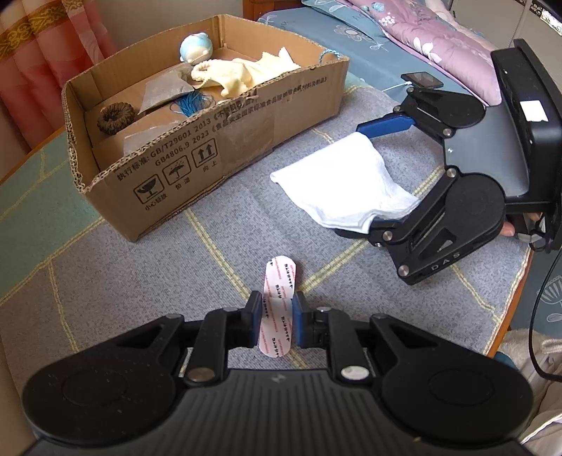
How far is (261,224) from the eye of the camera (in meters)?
0.210

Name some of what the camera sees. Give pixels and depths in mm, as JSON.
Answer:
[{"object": "cardboard box", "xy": [196, 147], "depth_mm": 173}, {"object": "plaster strip", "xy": [279, 305], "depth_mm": 164}]

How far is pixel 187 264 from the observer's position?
7.54 inches

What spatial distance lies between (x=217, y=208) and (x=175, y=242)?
0.147 feet

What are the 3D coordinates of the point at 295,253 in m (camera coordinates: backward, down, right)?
(-0.199, 0.013, 0.013)

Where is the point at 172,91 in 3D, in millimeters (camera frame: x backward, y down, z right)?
(-241, -160, -116)

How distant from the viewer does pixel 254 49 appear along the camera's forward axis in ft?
0.974

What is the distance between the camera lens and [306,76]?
0.623 ft

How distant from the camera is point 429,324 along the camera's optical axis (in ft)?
0.574

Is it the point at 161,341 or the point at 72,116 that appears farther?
the point at 72,116

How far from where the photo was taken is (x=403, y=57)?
0.645m

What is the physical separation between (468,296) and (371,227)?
122mm

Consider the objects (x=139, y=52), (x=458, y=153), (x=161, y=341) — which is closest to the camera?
(x=161, y=341)

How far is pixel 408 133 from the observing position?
270 mm

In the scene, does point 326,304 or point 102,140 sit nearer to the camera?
point 326,304

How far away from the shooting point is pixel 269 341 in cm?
15.7

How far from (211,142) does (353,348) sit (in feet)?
0.541

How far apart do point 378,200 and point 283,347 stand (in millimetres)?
137
